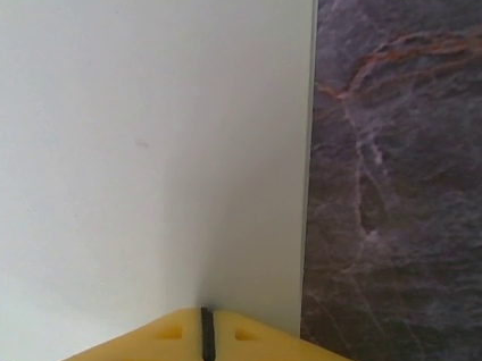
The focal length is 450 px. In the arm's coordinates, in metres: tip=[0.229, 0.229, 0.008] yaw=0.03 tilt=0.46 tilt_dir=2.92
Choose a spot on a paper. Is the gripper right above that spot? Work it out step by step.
Paper: pixel (109, 49)
Spot straight below the gripper: (215, 331)
Offset right in the picture ~ -0.021 m
Offset up in the picture ~ 0.057 m
Picture right, in the arm's axes = (cos(yaw), sin(yaw)) = (cos(0.03), sin(0.03)) = (1.000, 0.030)
Picture up, in the arm's axes = (-sin(yaw), cos(yaw)) = (-0.030, 1.000)
Move = offset right * picture right + offset up * picture up = -0.021 * (1.000, 0.030) + 0.057 * (-0.030, 1.000) = (-0.023, 0.056) m
New position = tip + move = (0.229, 0.229) + (-0.023, 0.056) = (0.206, 0.285) m
Distance to move = sqrt((-0.023)**2 + 0.056**2) = 0.061 m
Lined up (within 0.02 m)? 0.061 >= 0.02, so no
